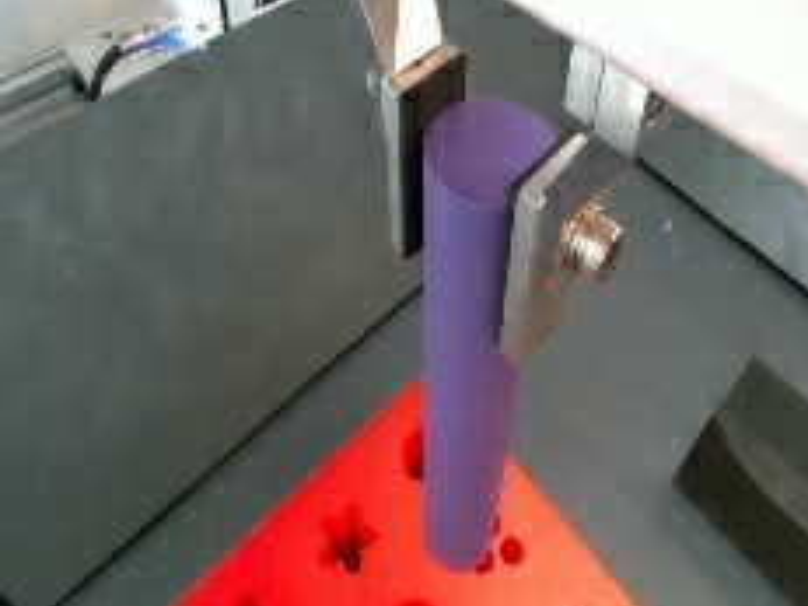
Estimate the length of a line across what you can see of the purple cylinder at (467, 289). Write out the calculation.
Actual size ≈ 14.9 cm
Edges: (433, 552), (493, 101)
Apparent size = √((493 − 433)² + (552 − 101)²) = 455 px
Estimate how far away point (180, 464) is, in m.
0.409
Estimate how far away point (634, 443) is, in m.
0.451
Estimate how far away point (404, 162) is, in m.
0.141
